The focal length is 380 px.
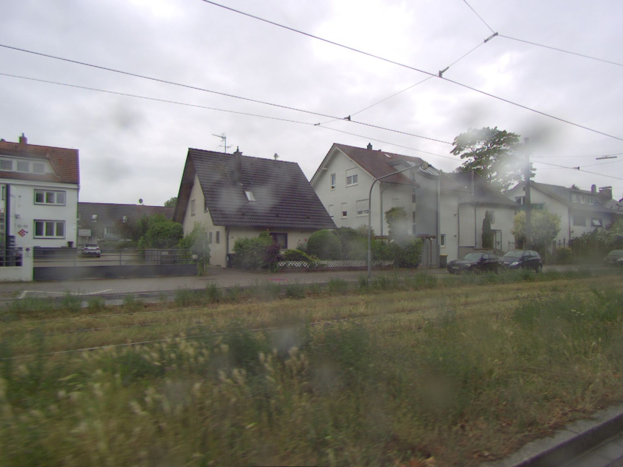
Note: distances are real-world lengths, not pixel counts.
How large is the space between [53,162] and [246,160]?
73.2 ft

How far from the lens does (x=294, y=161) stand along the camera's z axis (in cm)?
3532

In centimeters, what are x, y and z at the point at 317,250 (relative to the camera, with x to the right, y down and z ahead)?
(41, 115, 2753)

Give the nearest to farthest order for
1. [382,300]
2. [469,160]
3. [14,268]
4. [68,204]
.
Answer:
[382,300]
[14,268]
[68,204]
[469,160]

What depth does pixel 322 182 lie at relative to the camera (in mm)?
40441

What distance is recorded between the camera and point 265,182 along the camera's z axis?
30800 mm

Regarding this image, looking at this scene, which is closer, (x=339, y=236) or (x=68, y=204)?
(x=339, y=236)

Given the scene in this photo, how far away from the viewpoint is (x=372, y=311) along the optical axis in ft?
29.2

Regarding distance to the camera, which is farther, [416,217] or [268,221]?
[416,217]

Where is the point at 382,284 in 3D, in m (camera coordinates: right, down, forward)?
(2.56, 1.76, 13.93)

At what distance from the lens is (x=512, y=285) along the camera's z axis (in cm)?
1513

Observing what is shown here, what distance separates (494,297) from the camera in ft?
37.9

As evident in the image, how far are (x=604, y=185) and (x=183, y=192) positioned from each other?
6668 centimetres

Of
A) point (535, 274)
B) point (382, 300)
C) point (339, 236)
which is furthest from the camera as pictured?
point (339, 236)

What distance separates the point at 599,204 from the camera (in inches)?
2168

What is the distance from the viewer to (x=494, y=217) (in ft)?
155

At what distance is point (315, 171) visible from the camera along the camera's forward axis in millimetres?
40384

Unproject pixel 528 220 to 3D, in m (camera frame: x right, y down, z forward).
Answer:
(22.59, -1.28, 41.33)

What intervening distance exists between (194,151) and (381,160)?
1782cm

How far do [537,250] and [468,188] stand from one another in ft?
33.4

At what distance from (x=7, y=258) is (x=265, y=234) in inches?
557

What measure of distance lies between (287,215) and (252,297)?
18.1m
